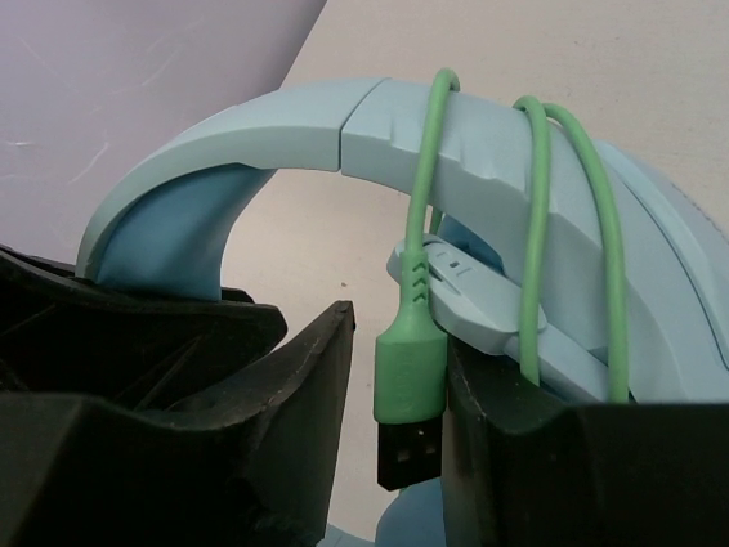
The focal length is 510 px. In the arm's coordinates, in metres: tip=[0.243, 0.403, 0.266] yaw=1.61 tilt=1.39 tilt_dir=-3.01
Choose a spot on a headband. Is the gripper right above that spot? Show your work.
Headband: at (271, 137)
Where the gripper would land: (577, 432)
Offset right in the picture ≈ 0.009 m (as if seen from straight overhead; perspective puts the point's pixel left of the landing spot)
Offset up in the picture ≈ 0.016 m
Picture right, in the arm's axes = (cos(yaw), sin(yaw)) = (cos(1.61), sin(1.61)) = (-0.039, 0.999)
Picture up, in the arm's axes = (-sin(yaw), cos(yaw)) = (-0.999, -0.039)
Move = offset right * picture right + offset up * picture up = 0.009 * (-0.039, 0.999) + 0.016 * (-0.999, -0.039) = (-0.016, 0.008) m
Target = tip + move = (0.243, 0.403) + (-0.016, 0.008) = (0.227, 0.411) m
Distance to move = sqrt((-0.016)^2 + 0.008^2) = 0.018 m
Lined up (within 0.02 m)? 0.018 < 0.02, so yes
